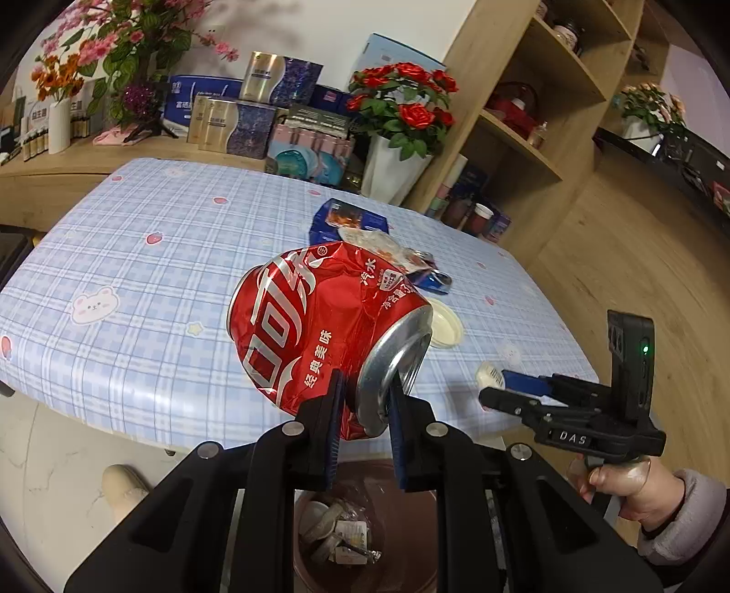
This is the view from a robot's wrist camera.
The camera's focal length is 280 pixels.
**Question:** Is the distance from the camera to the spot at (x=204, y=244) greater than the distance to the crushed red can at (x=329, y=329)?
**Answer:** yes

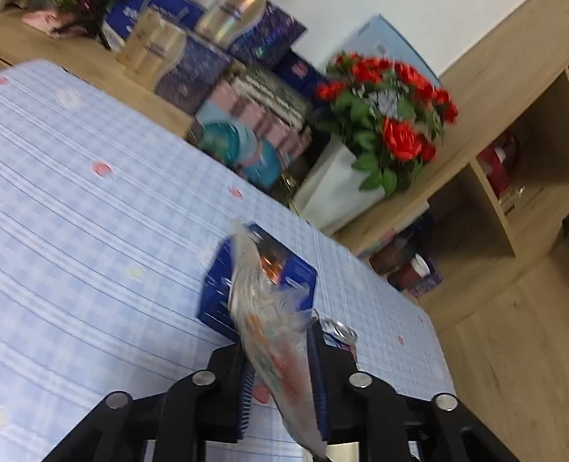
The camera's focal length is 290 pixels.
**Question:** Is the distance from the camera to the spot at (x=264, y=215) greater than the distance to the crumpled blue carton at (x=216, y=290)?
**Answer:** yes

